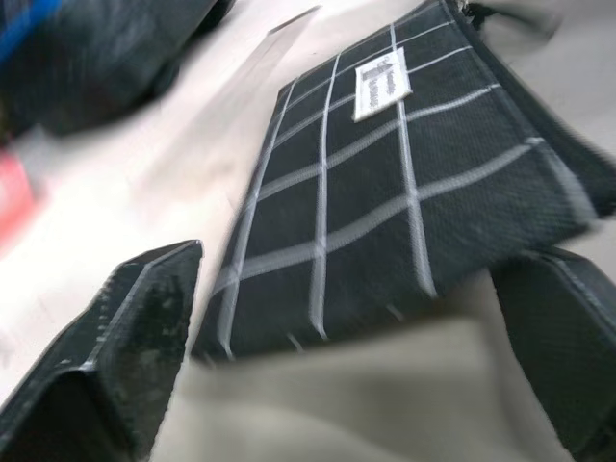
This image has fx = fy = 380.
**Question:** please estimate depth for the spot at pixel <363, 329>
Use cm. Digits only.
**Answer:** 8.6

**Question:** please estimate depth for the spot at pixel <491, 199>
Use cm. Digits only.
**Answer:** 8.2

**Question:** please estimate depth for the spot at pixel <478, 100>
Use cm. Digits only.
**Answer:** 10.5

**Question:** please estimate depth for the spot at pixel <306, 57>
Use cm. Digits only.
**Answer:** 30.9

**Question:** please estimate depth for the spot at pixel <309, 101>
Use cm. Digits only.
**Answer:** 18.1

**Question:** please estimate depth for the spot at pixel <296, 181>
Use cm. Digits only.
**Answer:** 13.5

